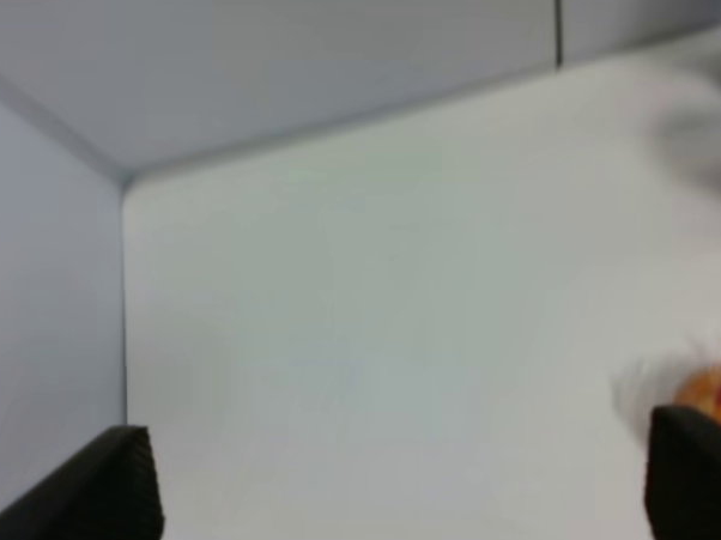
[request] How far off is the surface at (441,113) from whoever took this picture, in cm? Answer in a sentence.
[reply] Measured from the camera, the surface at (441,113) is 63.2 cm away.
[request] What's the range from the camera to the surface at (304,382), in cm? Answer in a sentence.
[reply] The camera sees the surface at (304,382) at a depth of 57.4 cm.
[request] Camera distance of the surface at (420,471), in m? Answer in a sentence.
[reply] The distance between the lens and the surface at (420,471) is 0.524 m.
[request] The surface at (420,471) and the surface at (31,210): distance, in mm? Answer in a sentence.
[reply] The surface at (420,471) and the surface at (31,210) sit about 360 mm from each other.
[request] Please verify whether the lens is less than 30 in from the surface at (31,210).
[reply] yes
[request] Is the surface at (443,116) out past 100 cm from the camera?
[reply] no
